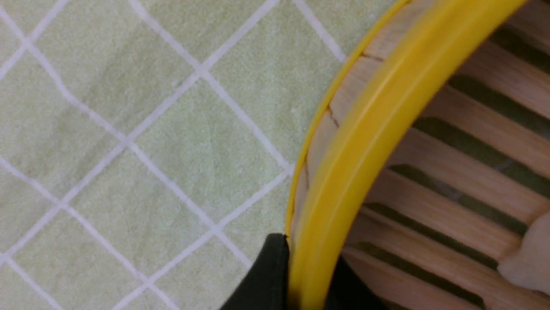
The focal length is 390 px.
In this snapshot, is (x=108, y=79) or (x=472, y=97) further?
(x=108, y=79)

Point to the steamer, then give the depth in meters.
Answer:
(378,116), 0.067 meters

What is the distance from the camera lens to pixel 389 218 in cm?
13.0

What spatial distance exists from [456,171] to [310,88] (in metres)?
0.055

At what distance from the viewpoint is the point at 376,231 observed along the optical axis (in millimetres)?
129

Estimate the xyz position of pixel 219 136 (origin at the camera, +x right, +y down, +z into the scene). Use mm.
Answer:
(-24, -9, 145)

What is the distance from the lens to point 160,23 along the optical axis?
0.134m

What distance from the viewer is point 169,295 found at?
0.167m

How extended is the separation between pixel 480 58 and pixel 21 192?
17.2 centimetres

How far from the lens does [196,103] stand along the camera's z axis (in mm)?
142

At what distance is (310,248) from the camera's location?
0.254ft

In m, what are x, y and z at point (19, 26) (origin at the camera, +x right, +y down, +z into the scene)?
(-0.092, -0.048, 0.137)

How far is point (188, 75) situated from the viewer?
13.9 centimetres

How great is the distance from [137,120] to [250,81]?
4.5cm

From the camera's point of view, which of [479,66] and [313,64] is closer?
[479,66]

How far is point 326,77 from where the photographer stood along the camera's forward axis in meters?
0.137

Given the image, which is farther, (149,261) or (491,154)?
(149,261)

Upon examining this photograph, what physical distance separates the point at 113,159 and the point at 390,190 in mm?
103
